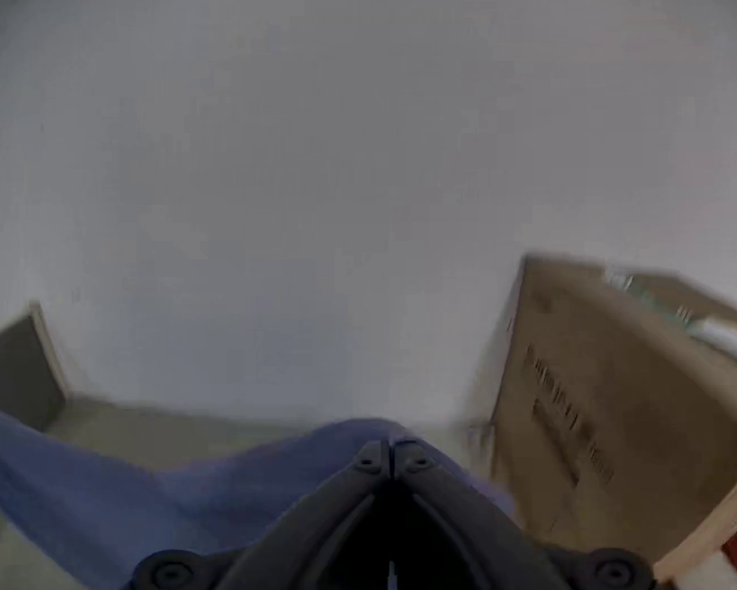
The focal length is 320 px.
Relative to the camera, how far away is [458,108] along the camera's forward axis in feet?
1.853

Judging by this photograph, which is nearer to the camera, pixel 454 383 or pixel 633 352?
pixel 633 352

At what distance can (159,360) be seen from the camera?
2.586ft

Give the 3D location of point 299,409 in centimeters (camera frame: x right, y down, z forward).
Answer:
(-19.4, 31.1, 83.1)

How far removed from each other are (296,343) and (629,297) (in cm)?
70.4

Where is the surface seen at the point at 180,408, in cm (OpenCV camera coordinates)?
(-57.6, 33.3, 82.5)

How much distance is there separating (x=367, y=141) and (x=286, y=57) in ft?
0.839

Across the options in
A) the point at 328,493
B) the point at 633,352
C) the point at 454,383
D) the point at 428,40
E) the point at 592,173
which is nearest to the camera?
the point at 328,493

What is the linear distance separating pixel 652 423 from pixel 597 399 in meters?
0.123

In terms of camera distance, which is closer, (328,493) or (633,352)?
(328,493)

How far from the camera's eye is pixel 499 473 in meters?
0.634

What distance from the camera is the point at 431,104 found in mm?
564

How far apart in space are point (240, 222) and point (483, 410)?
799mm

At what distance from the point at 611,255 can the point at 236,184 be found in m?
0.905

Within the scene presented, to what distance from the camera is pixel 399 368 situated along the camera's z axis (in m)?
0.782

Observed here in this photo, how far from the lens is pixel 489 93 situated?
1.797 feet

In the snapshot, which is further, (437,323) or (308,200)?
(437,323)

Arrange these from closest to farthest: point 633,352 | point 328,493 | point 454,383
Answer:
point 328,493 → point 633,352 → point 454,383

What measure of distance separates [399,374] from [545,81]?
2.562 feet

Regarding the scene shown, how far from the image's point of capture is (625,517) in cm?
25.6

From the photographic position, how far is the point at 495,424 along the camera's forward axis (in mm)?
791

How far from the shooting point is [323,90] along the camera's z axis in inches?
21.98

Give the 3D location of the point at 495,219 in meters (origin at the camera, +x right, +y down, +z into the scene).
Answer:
(0.274, -0.167, 0.645)
